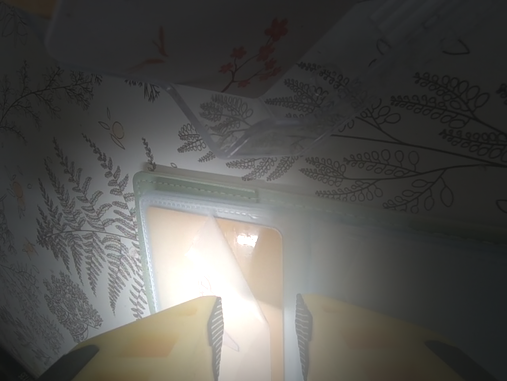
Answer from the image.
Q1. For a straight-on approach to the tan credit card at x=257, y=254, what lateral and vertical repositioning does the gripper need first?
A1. 0.000 m left, 0.014 m up.

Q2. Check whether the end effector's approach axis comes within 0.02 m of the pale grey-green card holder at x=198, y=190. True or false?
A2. False.

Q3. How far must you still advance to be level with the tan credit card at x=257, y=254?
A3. Approx. 0.008 m.

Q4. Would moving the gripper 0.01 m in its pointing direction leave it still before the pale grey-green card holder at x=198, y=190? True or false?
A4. True.

